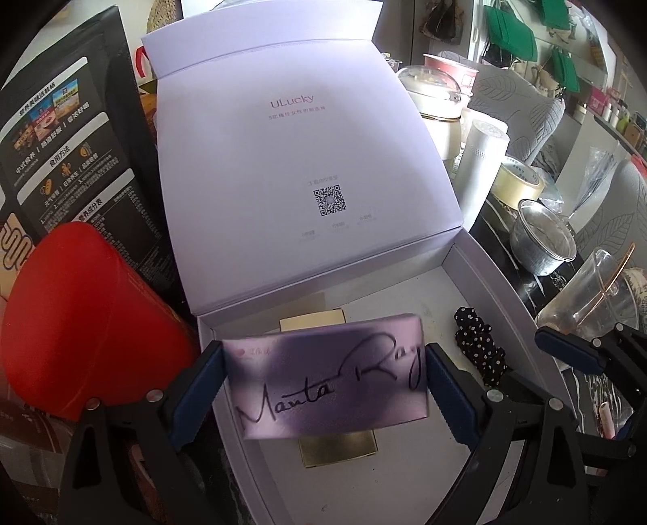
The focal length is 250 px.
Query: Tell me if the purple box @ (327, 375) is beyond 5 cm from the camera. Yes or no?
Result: Yes.
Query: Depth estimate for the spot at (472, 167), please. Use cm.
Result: 19.3
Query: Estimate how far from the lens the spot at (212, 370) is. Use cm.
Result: 9.1
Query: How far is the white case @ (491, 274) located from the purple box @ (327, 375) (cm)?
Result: 16.0
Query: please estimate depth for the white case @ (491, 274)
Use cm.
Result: 17.0
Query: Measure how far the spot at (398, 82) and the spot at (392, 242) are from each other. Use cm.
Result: 16.2
